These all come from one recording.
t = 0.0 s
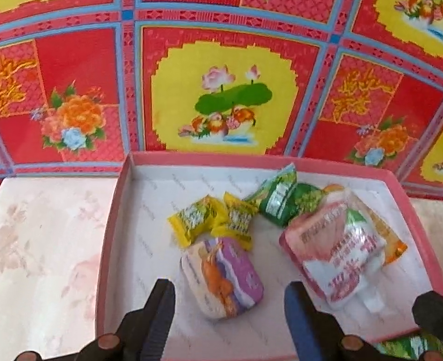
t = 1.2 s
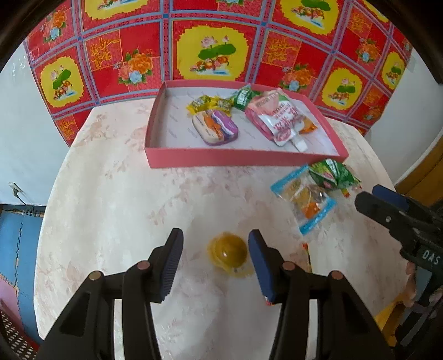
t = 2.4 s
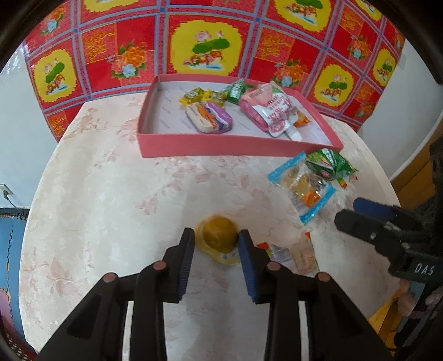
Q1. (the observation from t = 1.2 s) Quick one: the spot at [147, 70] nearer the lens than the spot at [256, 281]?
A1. No

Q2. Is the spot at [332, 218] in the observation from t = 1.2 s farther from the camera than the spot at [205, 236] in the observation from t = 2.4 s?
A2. Yes

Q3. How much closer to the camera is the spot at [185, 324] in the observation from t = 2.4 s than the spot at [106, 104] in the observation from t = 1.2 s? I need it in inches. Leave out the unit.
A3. 6.0

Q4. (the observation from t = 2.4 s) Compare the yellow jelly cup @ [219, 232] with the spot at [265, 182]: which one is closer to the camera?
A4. yellow jelly cup @ [219, 232]

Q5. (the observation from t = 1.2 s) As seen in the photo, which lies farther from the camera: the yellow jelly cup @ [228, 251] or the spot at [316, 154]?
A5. spot at [316, 154]

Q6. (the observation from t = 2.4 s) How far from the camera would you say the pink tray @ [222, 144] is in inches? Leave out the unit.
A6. 6.6

